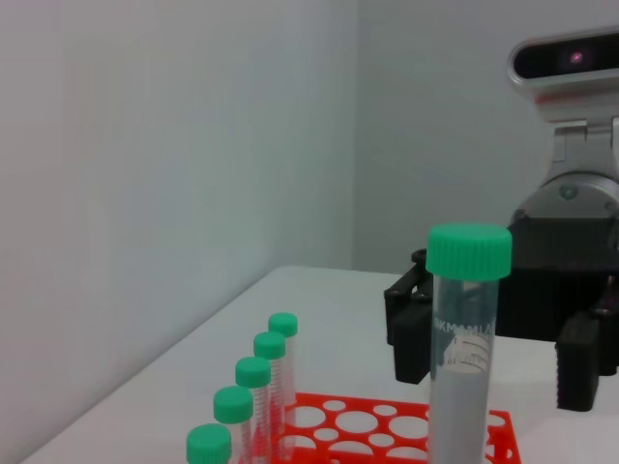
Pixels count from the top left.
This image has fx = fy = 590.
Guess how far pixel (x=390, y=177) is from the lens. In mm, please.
1220mm
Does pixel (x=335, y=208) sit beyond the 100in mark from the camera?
No
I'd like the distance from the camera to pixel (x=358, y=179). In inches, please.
49.0in
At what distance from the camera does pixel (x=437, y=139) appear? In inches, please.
45.9in
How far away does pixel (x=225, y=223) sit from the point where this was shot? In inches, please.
30.0in
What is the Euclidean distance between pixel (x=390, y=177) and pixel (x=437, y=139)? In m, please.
0.122m
